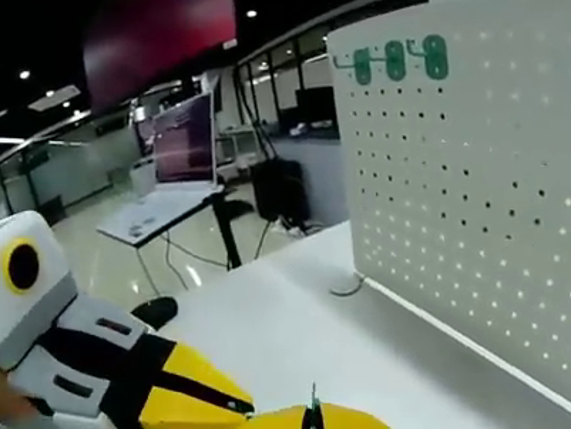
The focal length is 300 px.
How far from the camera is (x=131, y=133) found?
5.160 meters

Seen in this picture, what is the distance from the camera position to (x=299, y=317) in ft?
1.335

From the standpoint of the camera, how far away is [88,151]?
4.934 meters

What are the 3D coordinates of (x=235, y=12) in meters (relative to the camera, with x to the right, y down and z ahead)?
(-0.101, -0.385, 0.468)

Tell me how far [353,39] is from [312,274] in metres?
0.372

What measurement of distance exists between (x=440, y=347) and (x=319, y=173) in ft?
7.235

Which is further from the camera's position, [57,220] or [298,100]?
[57,220]

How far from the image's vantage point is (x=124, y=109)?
502.0 centimetres

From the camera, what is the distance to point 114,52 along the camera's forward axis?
638 millimetres

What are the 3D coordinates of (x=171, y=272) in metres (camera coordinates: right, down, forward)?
(-1.023, 0.487, 2.515)

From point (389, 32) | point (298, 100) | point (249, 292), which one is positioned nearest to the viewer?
point (389, 32)

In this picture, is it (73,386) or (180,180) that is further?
(180,180)

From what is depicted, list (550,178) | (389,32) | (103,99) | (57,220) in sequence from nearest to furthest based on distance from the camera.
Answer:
(550,178) < (389,32) < (103,99) < (57,220)

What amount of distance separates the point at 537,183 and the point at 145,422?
29.7cm

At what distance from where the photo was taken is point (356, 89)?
0.338 meters

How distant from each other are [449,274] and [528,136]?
0.591 feet

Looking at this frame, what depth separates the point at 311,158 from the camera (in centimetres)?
247.2

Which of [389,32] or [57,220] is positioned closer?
[389,32]

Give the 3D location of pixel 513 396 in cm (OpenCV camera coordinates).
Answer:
(23.4, 17.8, 19.9)

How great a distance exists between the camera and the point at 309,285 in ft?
1.558

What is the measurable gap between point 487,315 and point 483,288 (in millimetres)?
33

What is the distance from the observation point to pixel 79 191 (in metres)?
4.945

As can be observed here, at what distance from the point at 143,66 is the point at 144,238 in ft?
1.372
